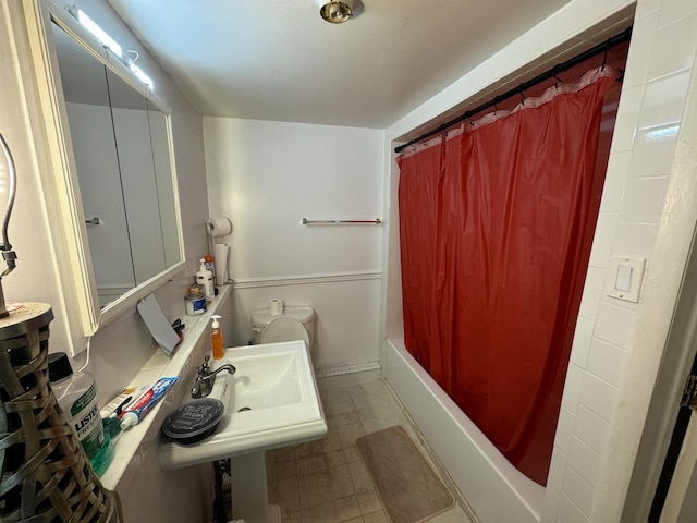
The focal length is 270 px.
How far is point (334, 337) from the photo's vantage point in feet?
7.63

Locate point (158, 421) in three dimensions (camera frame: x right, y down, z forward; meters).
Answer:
(-0.57, 0.48, 0.81)

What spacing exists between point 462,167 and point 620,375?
110 centimetres

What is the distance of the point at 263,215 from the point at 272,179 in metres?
0.27

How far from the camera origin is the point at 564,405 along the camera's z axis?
2.93 ft

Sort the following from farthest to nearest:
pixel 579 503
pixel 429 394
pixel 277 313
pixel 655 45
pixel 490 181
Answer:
1. pixel 277 313
2. pixel 429 394
3. pixel 490 181
4. pixel 579 503
5. pixel 655 45

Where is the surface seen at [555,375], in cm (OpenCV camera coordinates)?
(93, 51, 120)

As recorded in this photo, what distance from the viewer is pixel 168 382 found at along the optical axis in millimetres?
884

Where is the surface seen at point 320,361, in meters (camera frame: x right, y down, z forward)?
(-0.24, 0.86, 2.32)

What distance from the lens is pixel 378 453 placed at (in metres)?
1.72

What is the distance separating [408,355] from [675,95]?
1877 mm

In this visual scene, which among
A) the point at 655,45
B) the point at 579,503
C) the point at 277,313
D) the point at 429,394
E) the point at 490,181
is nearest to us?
the point at 655,45

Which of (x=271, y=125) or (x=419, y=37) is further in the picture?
(x=271, y=125)

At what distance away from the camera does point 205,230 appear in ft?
5.91

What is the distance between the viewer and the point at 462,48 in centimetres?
108

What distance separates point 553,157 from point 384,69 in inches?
31.9

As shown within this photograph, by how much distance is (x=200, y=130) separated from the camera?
178cm

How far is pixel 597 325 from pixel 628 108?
0.59 meters

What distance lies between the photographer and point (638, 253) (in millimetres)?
698

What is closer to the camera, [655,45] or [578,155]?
[655,45]

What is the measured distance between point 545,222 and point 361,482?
166 centimetres

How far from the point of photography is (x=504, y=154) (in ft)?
3.98
